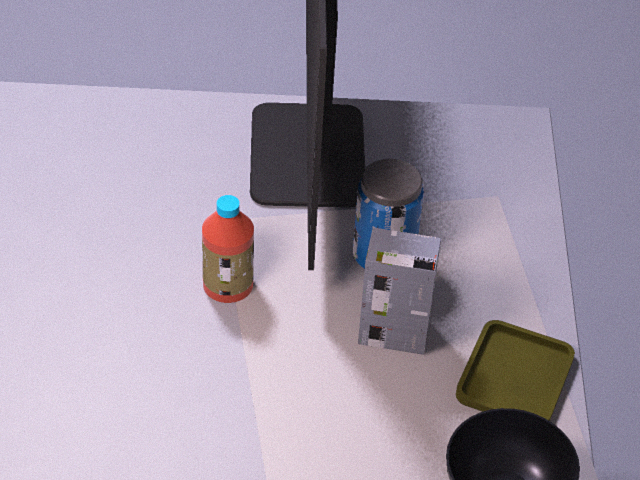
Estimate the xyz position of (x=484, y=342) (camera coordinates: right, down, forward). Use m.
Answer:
(0.220, 0.137, 2.053)

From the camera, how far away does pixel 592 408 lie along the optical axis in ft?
9.48

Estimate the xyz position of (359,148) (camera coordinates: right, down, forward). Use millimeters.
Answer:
(59, -137, 2302)

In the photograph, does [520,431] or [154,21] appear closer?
[520,431]

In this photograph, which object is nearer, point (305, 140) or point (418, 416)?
point (418, 416)

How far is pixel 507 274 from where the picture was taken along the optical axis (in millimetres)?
2146

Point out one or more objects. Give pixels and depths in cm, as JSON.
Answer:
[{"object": "box", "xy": [398, 290], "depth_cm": 195.7}, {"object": "tray", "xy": [515, 370], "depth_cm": 202.2}]

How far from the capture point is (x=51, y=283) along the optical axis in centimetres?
209.9

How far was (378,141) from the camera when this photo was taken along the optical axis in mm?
2329

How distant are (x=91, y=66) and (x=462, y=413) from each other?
181.2 cm

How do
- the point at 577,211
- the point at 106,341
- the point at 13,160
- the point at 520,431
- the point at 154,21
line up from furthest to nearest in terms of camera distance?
the point at 154,21
the point at 577,211
the point at 13,160
the point at 106,341
the point at 520,431

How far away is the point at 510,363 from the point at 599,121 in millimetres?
1544

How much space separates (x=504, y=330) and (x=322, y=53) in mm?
511

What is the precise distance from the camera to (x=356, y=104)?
2387 millimetres

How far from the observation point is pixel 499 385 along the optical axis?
6.571 feet

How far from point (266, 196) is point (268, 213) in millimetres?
27

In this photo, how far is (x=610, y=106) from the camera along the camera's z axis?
350.1 centimetres

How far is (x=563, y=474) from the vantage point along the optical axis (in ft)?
6.14
